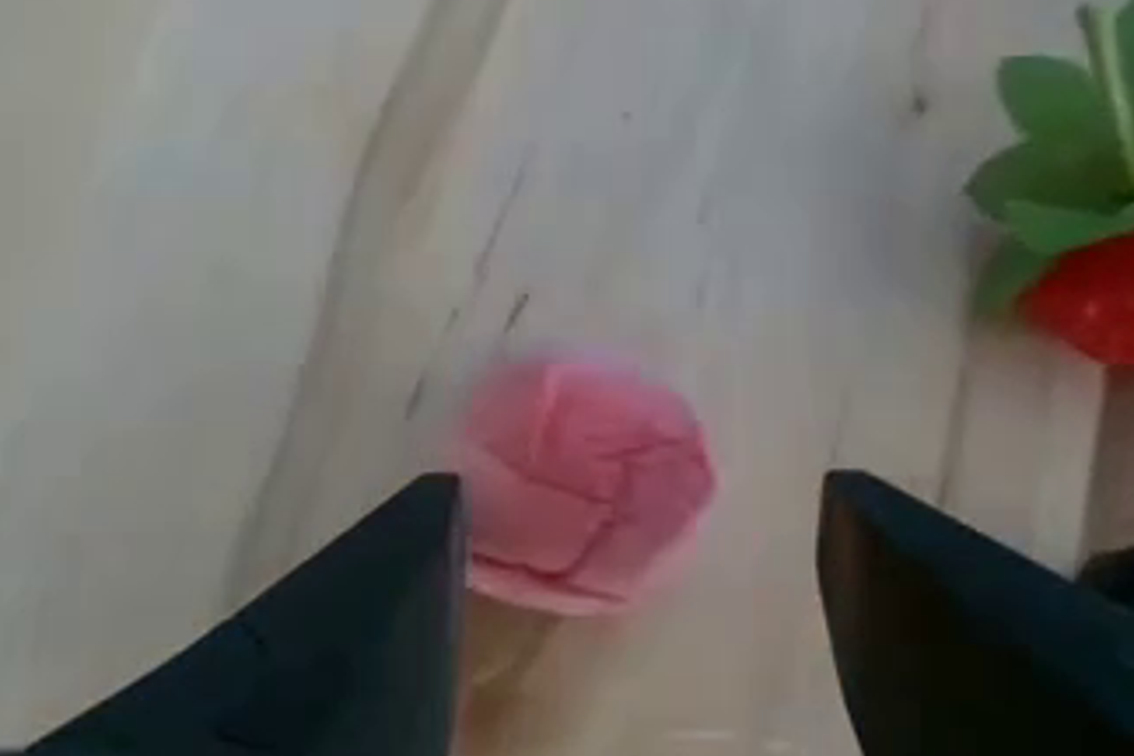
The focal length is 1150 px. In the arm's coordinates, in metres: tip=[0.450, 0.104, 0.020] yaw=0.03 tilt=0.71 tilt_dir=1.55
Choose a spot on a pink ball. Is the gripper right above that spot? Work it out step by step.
Pink ball: at (579, 456)
Where the gripper would land: (646, 537)
Error right in the picture ≈ -0.007 m
Error up in the picture ≈ 0.008 m
Picture right, in the arm's axes = (cos(yaw), sin(yaw)) = (cos(0.03), sin(0.03)) = (1.000, 0.030)
Picture up, in the arm's axes = (-sin(yaw), cos(yaw)) = (-0.030, 1.000)
Move = error right × picture right + error up × picture up = -0.007 × (1.000, 0.030) + 0.008 × (-0.030, 1.000) = (-0.007, 0.008) m
Target = tip + move = (0.450, 0.104) + (-0.007, 0.008) = (0.443, 0.112) m
Length of the move = √((-0.007)² + 0.008²) = 0.011 m
Lined up (within 0.02 m)? 0.011 < 0.02, so yes
